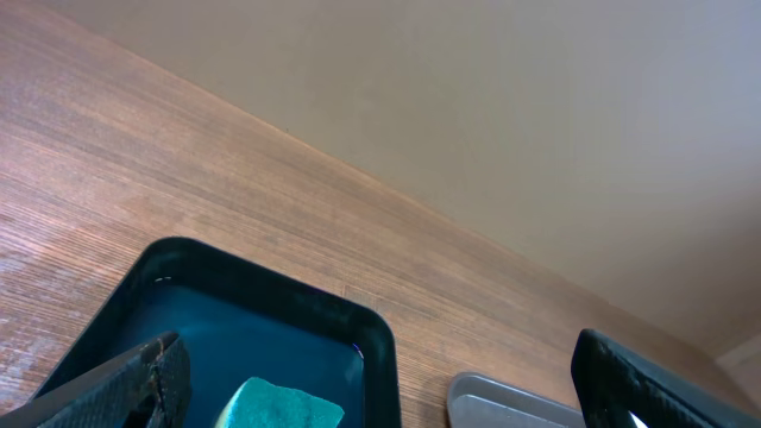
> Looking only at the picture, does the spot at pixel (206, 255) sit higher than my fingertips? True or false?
True.
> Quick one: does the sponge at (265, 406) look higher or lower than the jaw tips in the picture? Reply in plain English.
The sponge at (265, 406) is lower in the picture.
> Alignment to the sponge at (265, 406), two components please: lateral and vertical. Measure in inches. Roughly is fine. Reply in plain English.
That's 3 inches left and 5 inches down.
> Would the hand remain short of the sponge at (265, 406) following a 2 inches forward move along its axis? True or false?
true
